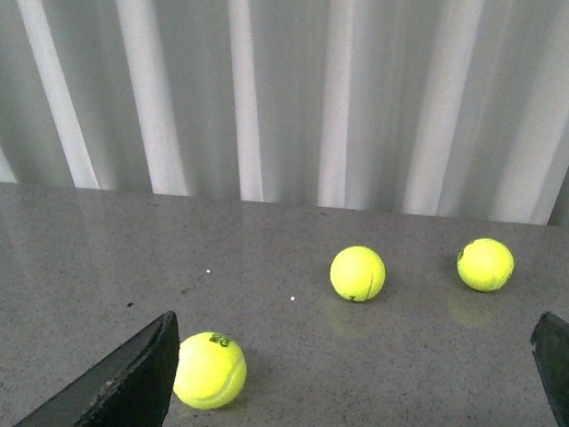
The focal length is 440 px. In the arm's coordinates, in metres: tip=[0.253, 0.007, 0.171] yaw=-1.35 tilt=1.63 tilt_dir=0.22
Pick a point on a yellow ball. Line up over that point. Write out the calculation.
Yellow ball: pixel (210, 370)
Where the gripper would land: below the image
Offset right in the image ≈ -0.087 m
Offset up in the image ≈ 0.195 m
Image right, in the arm's axes = (cos(yaw), sin(yaw)) = (cos(-1.35), sin(-1.35)) = (0.219, -0.976)
Image up, in the arm's axes = (-sin(yaw), cos(yaw)) = (0.976, 0.219)
Move = offset right * image right + offset up * image up = -0.087 * (0.219, -0.976) + 0.195 * (0.976, 0.219) = (0.171, 0.128) m
Target = tip + move = (0.253, 0.007) + (0.171, 0.128) = (0.424, 0.135) m
Length of the move = sqrt(0.171^2 + 0.128^2) = 0.214 m
Lined up already (within 0.02 m)? 0.214 >= 0.02, so no
